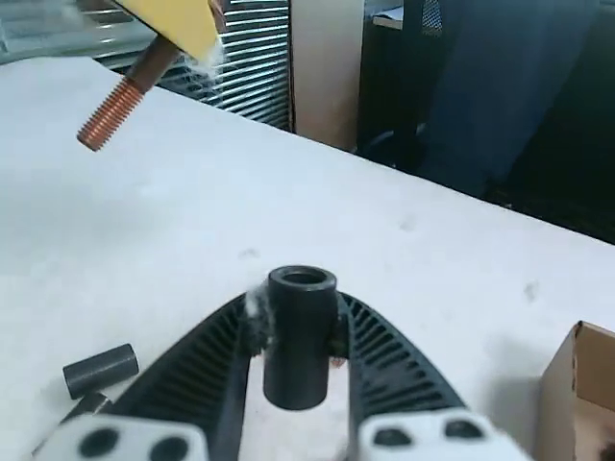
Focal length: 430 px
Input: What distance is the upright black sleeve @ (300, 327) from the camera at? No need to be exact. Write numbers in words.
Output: twelve centimetres
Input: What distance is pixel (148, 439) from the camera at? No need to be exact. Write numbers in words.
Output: seven centimetres
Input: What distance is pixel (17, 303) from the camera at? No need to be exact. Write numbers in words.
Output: twenty-seven centimetres
